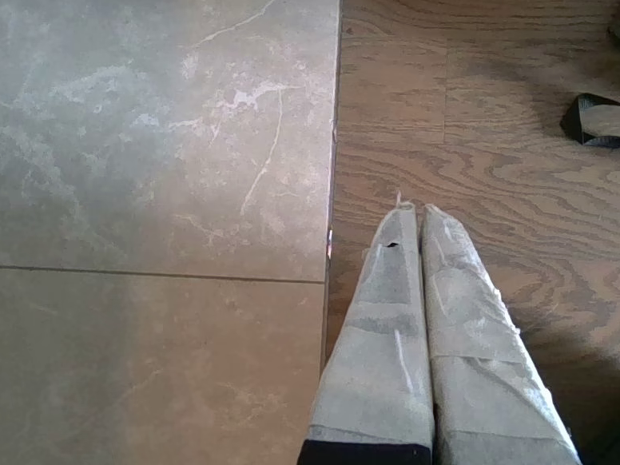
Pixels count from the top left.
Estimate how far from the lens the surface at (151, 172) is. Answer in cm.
I'd estimate 63.7 cm.

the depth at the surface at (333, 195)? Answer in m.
Looks like 0.618 m.

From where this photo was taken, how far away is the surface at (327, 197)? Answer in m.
About 0.618 m from the camera.

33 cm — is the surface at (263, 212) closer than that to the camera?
no

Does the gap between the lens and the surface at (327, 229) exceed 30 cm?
yes

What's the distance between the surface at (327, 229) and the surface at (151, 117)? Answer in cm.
Somewhere around 25.1 cm.

